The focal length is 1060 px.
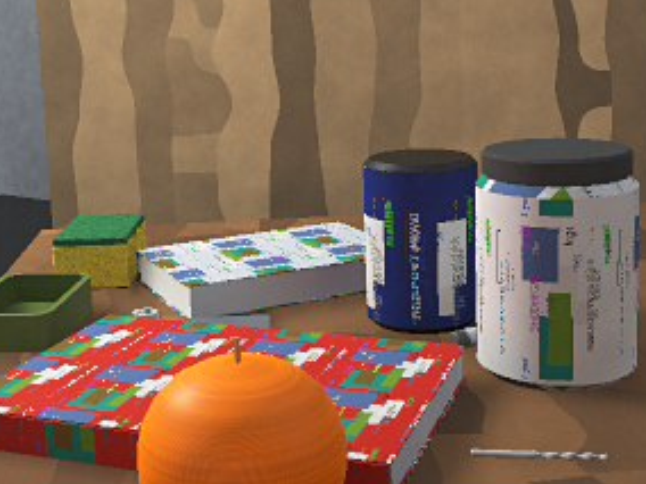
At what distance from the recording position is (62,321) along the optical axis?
693 millimetres

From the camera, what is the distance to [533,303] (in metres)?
0.573

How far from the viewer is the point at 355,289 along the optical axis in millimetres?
779

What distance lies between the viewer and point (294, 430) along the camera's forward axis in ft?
1.301

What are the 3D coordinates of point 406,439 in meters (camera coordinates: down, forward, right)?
(0.088, 0.483, 0.037)

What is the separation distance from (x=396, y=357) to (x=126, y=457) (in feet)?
0.528

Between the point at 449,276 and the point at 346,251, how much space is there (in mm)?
139

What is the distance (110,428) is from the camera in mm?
505

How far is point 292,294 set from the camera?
0.756 meters

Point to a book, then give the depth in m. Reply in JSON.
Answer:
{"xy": [255, 271], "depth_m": 0.750}

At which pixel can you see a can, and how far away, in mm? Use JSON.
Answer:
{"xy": [419, 239], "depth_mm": 667}

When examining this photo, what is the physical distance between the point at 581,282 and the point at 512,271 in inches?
1.40

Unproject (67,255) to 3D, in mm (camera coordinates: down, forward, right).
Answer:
(10, 801, -195)

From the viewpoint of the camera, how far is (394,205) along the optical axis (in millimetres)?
667

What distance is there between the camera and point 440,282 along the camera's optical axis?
67.5 cm

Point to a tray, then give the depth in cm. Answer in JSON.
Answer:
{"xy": [23, 301], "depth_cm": 77.0}
